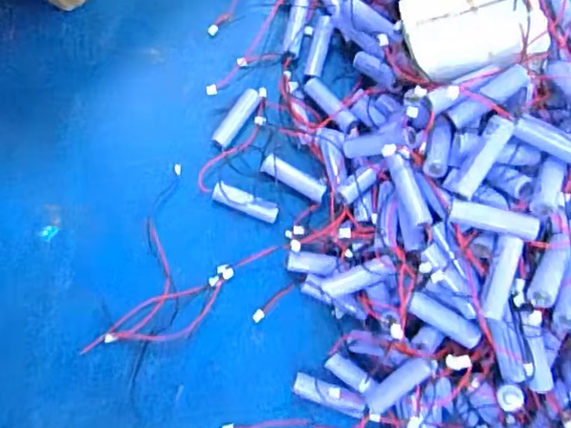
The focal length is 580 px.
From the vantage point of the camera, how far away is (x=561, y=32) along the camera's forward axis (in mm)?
383

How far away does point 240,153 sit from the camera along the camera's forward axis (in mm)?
433

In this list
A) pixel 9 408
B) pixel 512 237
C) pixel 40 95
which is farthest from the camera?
pixel 40 95

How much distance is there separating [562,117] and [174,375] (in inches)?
11.79

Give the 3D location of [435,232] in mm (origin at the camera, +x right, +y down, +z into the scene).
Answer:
(94, 12, 377)

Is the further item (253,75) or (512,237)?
(253,75)

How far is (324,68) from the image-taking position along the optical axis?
1.509 feet

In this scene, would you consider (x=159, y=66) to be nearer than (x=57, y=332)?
No

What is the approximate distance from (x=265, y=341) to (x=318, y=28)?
0.801 feet

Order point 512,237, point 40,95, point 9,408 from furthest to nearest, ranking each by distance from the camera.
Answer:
point 40,95 > point 9,408 > point 512,237

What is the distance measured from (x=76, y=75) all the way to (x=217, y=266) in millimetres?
186

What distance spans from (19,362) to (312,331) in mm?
205

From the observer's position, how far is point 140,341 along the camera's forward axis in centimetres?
40.6

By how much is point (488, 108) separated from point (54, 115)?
0.309m

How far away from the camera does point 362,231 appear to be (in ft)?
1.344

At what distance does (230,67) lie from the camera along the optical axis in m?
0.448

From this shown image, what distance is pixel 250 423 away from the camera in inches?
15.79

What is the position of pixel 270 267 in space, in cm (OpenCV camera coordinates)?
(-1.1, 3.8, 42.3)

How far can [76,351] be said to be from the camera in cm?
40.2

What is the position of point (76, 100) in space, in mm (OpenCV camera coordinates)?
(-162, -88, 441)

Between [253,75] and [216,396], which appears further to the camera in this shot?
[253,75]

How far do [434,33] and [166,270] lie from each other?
0.791 ft

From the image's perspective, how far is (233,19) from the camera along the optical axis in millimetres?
456
